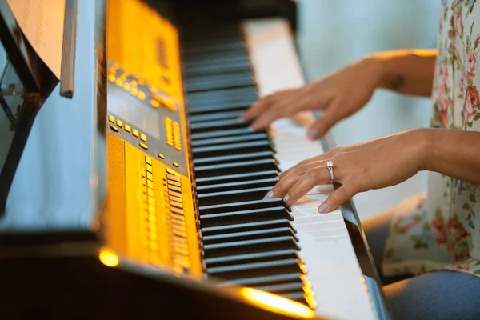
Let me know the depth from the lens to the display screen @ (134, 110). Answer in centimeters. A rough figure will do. 112 cm
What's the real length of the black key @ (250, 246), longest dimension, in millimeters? 89 mm
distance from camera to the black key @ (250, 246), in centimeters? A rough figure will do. 97 cm
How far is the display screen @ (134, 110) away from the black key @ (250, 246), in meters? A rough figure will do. 0.24 m
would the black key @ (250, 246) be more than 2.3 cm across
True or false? false
